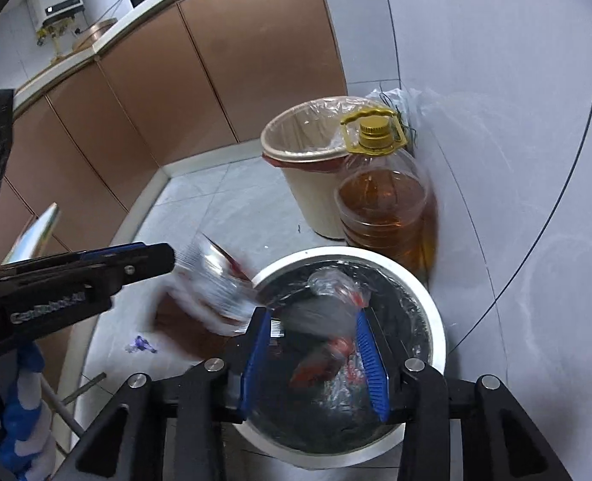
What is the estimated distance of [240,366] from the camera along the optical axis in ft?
0.259

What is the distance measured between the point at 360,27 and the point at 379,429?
0.741 m

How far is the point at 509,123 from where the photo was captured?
0.129 meters

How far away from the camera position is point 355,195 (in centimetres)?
41.8

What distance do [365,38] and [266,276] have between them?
59.0 cm

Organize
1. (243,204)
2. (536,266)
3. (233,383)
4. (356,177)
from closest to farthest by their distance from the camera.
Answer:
(233,383) → (536,266) → (356,177) → (243,204)

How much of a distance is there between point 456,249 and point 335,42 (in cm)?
70.3

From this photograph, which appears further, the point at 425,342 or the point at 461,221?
the point at 461,221

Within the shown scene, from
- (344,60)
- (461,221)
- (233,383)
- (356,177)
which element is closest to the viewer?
(233,383)

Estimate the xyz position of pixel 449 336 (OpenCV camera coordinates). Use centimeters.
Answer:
(23.2, 14.5, 33.2)

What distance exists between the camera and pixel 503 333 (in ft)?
0.527

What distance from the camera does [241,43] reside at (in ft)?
2.165

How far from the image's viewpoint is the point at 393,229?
0.380 meters

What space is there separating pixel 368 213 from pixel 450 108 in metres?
0.203

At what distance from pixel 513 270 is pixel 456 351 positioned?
198 mm

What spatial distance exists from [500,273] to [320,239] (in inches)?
20.51

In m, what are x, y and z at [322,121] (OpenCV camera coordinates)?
(0.062, -0.296, 0.605)

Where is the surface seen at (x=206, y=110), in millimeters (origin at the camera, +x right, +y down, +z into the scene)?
(-348, -497, 876)

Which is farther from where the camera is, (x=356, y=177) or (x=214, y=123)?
(x=214, y=123)

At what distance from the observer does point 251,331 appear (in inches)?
3.99

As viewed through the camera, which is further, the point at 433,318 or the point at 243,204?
the point at 243,204

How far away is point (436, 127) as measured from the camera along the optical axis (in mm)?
338

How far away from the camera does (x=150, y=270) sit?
132 millimetres
